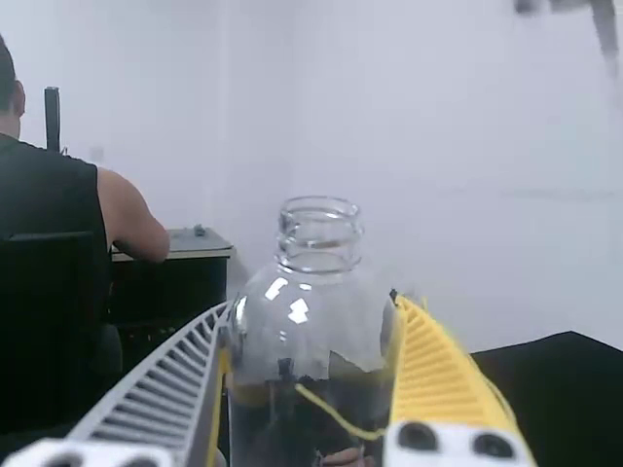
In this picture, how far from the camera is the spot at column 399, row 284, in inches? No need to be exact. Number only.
46
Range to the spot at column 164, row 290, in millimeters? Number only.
1735
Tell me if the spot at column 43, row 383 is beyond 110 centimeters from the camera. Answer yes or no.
no
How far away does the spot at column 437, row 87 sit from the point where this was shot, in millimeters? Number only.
1039
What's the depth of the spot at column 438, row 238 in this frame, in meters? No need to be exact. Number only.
1.04
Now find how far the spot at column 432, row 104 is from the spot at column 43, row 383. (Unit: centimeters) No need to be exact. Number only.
95
